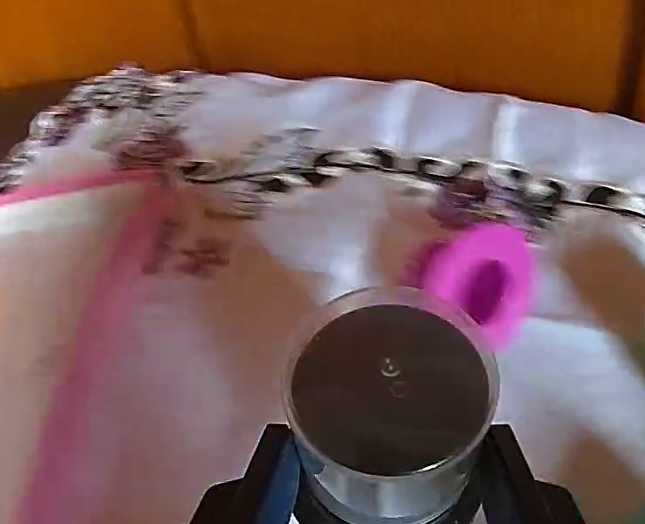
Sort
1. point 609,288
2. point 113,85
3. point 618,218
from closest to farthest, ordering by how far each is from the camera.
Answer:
point 609,288
point 618,218
point 113,85

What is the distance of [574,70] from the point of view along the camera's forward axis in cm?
35.9

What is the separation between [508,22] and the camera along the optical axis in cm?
35.5

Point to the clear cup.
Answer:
(390, 394)

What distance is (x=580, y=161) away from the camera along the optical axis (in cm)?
29.1

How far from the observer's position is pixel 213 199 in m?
0.316

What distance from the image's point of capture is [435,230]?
0.270 m

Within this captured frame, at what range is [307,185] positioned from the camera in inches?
12.16

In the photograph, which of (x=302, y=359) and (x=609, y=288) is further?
(x=609, y=288)

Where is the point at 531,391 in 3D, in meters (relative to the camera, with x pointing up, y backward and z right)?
(-0.052, -0.202, 0.084)

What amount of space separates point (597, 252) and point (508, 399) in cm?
9.7

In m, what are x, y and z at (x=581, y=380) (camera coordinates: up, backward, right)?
(-0.048, -0.200, 0.107)

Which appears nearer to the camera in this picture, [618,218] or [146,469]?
[146,469]

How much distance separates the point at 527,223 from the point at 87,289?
9.46 inches

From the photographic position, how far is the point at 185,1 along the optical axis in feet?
1.477

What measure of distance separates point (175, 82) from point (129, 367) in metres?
0.295

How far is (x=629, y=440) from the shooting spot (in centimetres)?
17.8

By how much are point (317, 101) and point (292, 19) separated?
108 millimetres
